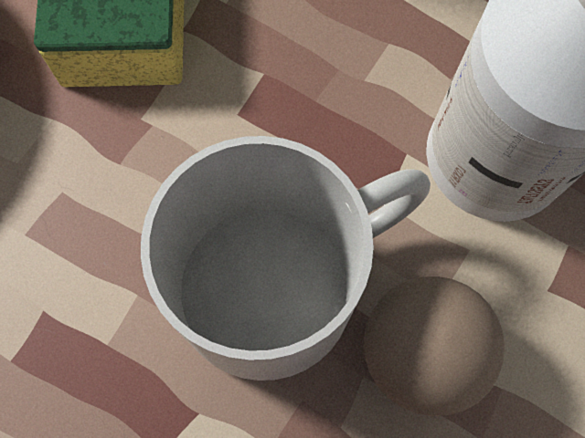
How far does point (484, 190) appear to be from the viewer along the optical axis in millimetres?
308

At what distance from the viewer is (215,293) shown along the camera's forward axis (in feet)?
1.06

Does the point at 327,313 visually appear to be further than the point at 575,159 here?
Yes

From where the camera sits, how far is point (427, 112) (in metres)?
0.35

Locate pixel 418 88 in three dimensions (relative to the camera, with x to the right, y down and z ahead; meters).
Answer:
(0.064, -0.066, 0.359)

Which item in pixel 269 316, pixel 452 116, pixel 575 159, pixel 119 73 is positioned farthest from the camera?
pixel 119 73

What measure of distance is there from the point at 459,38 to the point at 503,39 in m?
0.13

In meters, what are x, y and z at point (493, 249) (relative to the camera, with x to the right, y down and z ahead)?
(0.095, 0.014, 0.333)

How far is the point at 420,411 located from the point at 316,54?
0.612 feet

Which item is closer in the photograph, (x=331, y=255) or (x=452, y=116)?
(x=452, y=116)

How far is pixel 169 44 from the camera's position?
12.70 inches

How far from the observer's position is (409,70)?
0.36 metres

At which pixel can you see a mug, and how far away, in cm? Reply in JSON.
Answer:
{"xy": [266, 251], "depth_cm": 32.8}

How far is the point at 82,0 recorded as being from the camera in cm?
32.6

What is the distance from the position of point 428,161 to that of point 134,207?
0.14 meters

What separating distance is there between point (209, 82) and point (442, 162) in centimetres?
12.4

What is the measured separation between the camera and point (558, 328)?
32.2 centimetres

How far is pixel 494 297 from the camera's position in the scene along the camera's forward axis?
326 mm
